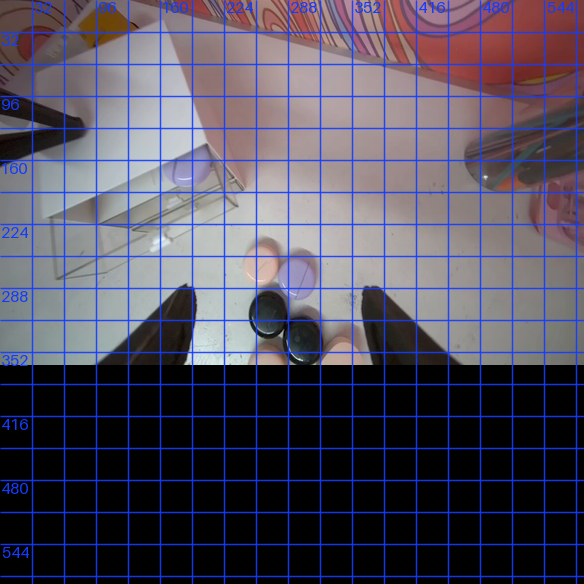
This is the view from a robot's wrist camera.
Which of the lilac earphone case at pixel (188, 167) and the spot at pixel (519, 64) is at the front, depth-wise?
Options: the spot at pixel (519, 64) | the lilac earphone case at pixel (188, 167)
the lilac earphone case at pixel (188, 167)

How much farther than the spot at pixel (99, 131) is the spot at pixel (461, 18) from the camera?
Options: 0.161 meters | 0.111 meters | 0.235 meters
0.111 meters

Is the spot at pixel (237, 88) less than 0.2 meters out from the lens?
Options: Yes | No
No

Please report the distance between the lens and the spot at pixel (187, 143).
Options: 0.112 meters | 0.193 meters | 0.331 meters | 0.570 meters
0.193 meters

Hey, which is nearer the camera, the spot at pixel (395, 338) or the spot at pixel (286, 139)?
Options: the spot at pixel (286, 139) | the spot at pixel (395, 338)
the spot at pixel (395, 338)

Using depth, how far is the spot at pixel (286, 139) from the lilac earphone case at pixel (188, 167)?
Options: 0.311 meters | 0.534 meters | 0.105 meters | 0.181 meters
0.181 meters

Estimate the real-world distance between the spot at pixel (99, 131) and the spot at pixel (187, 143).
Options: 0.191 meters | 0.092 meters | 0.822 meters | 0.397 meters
0.092 meters

